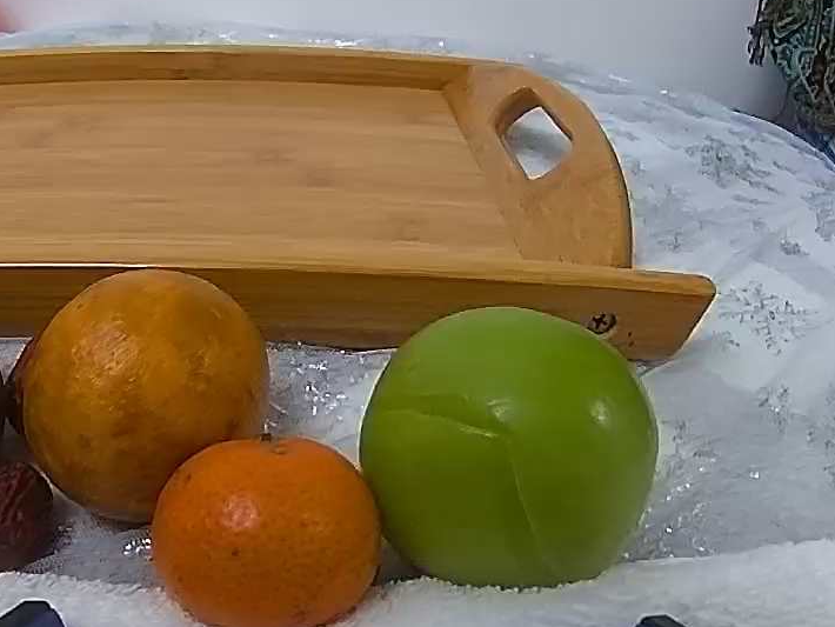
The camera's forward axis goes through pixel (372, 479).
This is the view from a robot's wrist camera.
Please state where the large green apple is relative to the camera as three numbers (x, y, z) in metres, using axes x right, y up, z backward.
Answer: (0.028, -0.003, -0.148)
